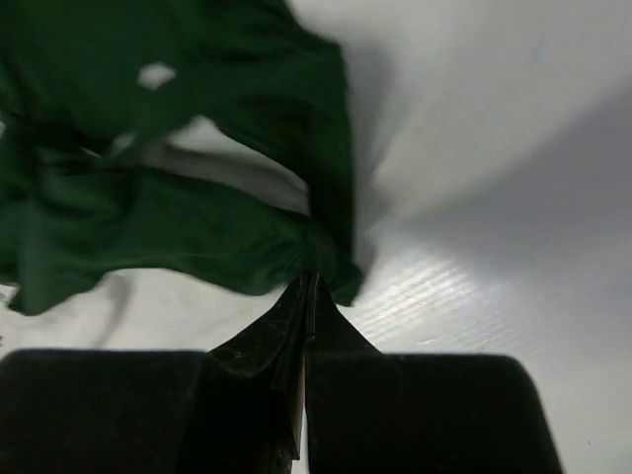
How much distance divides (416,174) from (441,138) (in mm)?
18

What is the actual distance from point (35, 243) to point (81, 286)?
5.1 cm

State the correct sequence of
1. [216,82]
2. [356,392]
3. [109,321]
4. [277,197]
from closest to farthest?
[356,392]
[216,82]
[277,197]
[109,321]

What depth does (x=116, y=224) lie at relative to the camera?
0.701ft

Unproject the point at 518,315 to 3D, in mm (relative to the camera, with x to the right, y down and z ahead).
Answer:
(82, 34, 163)

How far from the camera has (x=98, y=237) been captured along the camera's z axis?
218mm

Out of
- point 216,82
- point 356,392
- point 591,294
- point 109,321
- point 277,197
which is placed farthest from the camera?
point 109,321

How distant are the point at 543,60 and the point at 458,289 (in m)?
0.094

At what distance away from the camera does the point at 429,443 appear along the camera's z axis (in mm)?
29

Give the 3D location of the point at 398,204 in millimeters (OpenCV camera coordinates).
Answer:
(32, -13, 170)

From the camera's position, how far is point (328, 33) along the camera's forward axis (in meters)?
0.160

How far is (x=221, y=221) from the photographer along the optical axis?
0.193 m

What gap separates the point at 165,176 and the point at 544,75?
7.09 inches

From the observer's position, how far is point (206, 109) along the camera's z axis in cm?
17.9

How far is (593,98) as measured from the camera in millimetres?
130

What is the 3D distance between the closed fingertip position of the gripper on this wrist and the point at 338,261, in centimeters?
3.1

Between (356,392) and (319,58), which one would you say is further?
(319,58)

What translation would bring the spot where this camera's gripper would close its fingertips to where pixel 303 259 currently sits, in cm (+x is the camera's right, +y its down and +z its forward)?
(-0.4, -0.7, 2.8)

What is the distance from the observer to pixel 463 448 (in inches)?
1.14

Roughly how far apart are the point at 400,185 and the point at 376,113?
3.2 cm

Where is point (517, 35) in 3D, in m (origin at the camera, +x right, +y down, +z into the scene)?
(0.067, -0.069, 0.133)

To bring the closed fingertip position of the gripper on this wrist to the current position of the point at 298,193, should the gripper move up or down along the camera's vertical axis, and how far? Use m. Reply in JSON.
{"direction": "up", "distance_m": 0.039}

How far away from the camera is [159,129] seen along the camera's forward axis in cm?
20.2

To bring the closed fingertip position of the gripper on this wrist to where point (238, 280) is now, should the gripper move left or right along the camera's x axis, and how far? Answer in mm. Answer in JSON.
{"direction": "left", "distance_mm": 41}

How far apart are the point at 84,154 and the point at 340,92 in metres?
0.171

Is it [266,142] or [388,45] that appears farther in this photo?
[266,142]

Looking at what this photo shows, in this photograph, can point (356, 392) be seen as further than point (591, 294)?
No
